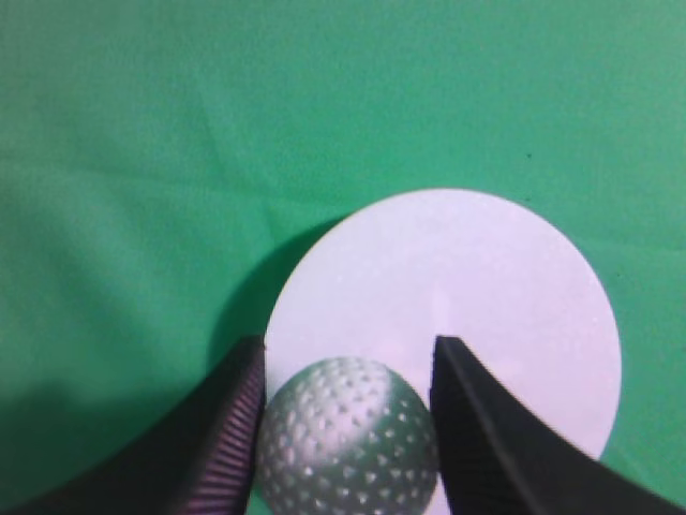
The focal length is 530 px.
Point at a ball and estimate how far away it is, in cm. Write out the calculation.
Location: (346, 439)
Opposite edges: (258, 436), (434, 436)
Size in pixels = 434 - 258 = 176 px
True size: about 3.6 cm
Distance from the camera = focal length * true size / size in pixels = 530 * 3.6 / 176 = 10.8 cm
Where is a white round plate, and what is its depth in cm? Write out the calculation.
Location: (427, 263)
Opposite edges: (290, 279), (618, 340)
Size in pixels = sqrt((618 - 290)^2 + (340 - 279)^2) = 334 px
True size: about 11.1 cm
Distance from the camera = focal length * true size / size in pixels = 530 * 11.1 / 334 = 17.6 cm
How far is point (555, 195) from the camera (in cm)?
18.5
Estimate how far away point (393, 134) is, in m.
0.19
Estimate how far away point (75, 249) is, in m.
0.20
